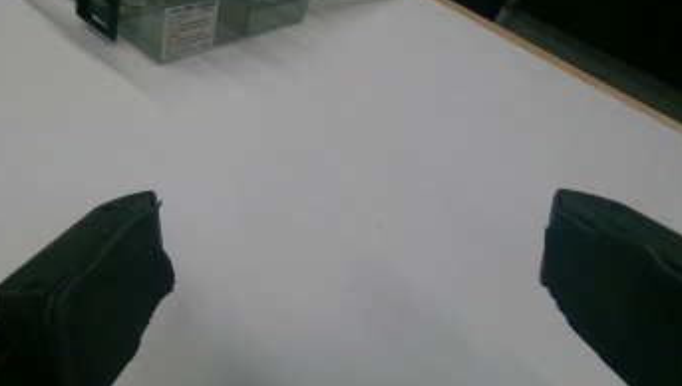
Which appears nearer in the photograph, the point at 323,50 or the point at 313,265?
the point at 313,265

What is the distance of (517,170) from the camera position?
26.3 centimetres

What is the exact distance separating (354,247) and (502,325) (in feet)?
0.216

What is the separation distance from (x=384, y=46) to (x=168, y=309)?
0.250 m

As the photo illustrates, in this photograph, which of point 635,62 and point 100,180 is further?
point 635,62

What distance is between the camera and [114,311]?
7.0 cm

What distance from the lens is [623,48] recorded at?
151.8cm

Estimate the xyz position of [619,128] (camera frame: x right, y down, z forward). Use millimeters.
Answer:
(223, -52, 358)

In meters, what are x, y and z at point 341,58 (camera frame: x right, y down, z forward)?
(0.000, -0.088, 0.282)

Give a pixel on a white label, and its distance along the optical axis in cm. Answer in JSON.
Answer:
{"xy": [191, 20], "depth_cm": 21.0}

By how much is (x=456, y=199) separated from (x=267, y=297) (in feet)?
0.378

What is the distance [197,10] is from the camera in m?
0.209

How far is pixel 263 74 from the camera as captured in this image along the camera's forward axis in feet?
0.790

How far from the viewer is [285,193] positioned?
0.604ft

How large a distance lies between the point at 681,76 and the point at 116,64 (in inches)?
71.54

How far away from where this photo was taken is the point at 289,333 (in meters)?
0.142

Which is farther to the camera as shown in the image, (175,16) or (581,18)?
(581,18)

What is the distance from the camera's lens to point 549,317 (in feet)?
0.619
